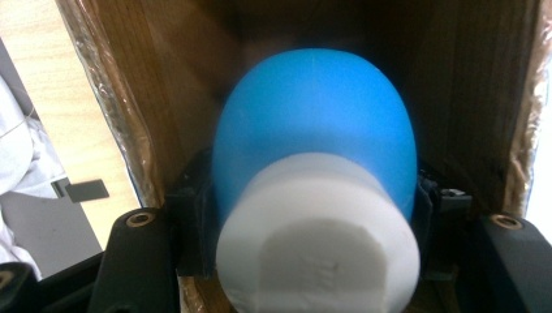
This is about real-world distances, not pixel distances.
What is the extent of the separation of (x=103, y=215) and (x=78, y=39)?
30.2 cm

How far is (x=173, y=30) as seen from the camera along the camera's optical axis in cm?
10.5

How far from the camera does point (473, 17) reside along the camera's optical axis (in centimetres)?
8.1

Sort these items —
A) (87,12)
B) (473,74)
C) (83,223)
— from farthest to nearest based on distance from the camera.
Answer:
(83,223) > (473,74) > (87,12)

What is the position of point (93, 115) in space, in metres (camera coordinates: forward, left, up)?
(0.264, 0.172, 0.039)

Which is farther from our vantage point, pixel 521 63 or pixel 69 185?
pixel 69 185

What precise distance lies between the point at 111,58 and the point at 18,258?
5.189 ft

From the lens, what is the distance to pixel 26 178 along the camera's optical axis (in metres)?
1.023

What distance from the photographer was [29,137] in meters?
0.949

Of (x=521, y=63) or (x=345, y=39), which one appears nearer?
(x=521, y=63)

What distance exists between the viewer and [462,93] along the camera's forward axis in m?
0.087

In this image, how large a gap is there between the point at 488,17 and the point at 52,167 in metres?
1.258

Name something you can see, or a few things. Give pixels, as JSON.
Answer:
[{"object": "cardboard box", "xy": [162, 98]}, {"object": "bottle", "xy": [315, 189]}]

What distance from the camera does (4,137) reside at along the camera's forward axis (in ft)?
3.110

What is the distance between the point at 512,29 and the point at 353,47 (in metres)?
0.157

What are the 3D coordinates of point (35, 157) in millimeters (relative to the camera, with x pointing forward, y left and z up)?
(986, 846, -1)

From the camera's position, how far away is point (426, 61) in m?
0.111

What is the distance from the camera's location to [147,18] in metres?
0.088
